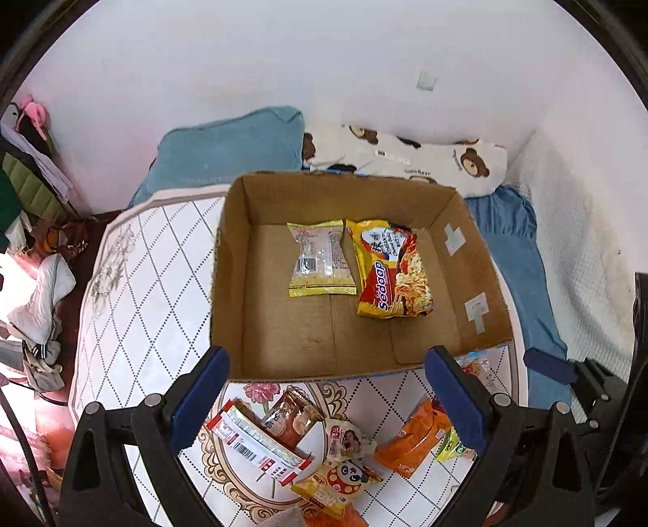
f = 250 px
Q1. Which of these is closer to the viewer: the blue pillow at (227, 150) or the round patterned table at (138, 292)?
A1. Looks like the round patterned table.

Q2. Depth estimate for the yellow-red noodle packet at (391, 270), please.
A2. That's 327 mm.

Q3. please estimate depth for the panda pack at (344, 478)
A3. Estimated at 237 mm.

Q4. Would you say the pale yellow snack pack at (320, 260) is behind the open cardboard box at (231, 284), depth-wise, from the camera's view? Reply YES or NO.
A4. YES

